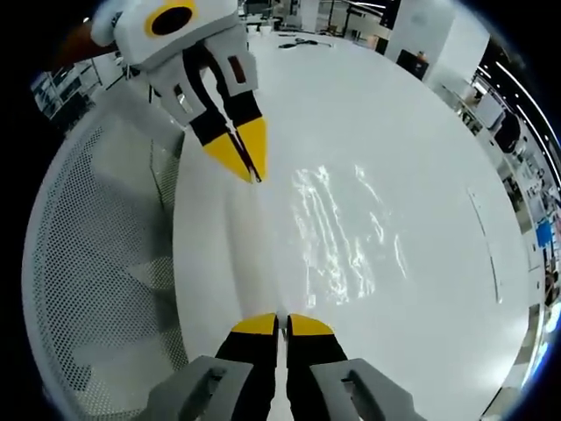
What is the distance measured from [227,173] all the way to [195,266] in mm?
121

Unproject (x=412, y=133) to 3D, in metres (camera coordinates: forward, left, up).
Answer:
(0.306, -0.303, 0.209)

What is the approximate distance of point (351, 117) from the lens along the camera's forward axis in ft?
0.972

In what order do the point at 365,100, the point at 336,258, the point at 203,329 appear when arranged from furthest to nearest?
the point at 365,100, the point at 336,258, the point at 203,329

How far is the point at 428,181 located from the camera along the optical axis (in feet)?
0.817

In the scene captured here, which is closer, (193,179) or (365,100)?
(193,179)

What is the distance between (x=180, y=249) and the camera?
0.597ft

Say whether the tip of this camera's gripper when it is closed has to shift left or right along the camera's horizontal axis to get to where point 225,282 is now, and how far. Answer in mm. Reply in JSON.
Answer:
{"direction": "left", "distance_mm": 66}

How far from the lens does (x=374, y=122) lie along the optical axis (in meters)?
0.299

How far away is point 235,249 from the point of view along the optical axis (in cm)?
18.7

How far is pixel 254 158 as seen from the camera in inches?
4.91

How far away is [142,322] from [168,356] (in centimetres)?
4.7

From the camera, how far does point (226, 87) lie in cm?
9.0

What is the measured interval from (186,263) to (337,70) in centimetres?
65.1

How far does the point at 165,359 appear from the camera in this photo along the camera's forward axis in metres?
0.127

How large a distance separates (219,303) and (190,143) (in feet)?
0.772

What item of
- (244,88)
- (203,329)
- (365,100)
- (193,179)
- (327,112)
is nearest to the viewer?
(244,88)

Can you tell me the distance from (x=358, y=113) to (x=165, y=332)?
1.562 ft

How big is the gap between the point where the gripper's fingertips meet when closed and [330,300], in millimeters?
62

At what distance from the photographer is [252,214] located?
0.204 meters

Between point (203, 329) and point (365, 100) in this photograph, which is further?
point (365, 100)

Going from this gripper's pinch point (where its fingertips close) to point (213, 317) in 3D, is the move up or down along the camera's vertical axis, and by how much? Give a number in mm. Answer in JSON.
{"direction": "down", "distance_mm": 37}

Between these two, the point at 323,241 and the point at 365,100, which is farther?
the point at 365,100

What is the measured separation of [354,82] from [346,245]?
49.9 cm

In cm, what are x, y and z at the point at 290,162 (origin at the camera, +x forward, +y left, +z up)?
(23.6, -1.3, 8.3)

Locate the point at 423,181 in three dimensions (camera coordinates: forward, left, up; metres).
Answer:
(0.248, -0.252, 0.075)

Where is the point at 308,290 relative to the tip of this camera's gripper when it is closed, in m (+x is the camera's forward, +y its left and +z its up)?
(0.047, -0.017, -0.011)
